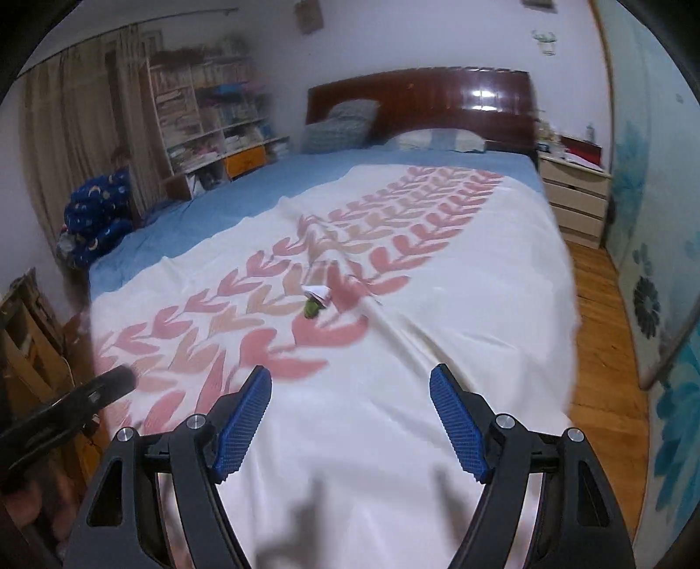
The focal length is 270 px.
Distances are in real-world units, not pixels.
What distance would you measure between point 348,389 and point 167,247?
2.778 feet

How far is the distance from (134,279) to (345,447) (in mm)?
687

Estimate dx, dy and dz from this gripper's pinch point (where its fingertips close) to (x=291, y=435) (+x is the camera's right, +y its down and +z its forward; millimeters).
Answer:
(-45, 67, 53)

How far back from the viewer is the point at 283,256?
19.84 inches

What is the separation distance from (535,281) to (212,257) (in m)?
0.646

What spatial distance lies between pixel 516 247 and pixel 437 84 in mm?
1727

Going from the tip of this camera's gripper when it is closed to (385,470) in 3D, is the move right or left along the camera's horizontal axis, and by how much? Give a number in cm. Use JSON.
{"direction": "right", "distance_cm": 2.3}

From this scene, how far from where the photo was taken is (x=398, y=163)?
106.4 centimetres

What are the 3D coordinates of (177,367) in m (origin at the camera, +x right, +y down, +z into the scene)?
(-0.220, 0.087, 0.285)

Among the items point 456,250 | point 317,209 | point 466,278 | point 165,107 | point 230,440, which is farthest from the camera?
point 165,107

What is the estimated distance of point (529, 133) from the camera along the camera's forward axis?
116.8cm

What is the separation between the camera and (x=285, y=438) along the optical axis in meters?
0.180

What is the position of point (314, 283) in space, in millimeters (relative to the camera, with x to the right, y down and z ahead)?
(-52, -23, 398)

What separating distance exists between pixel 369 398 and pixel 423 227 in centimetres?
41.6

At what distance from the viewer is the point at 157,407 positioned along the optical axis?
0.209 meters

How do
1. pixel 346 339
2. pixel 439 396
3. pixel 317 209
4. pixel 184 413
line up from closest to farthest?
1. pixel 439 396
2. pixel 184 413
3. pixel 346 339
4. pixel 317 209

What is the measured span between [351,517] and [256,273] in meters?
0.426

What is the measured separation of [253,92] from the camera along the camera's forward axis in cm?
196.3

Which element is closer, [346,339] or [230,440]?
[230,440]

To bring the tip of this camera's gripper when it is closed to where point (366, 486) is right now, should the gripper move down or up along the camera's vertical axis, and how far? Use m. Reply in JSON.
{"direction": "down", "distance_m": 0.087}

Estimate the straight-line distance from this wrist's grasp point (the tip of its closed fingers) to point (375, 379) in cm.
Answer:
10.4

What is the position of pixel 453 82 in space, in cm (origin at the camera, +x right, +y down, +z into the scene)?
(70.7, -147.5, 127.4)

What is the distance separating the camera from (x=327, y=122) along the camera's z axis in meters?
1.635

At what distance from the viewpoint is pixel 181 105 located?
144.1cm

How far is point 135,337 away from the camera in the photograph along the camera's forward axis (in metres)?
0.332

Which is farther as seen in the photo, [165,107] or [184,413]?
[165,107]

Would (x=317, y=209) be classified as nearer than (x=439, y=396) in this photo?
No
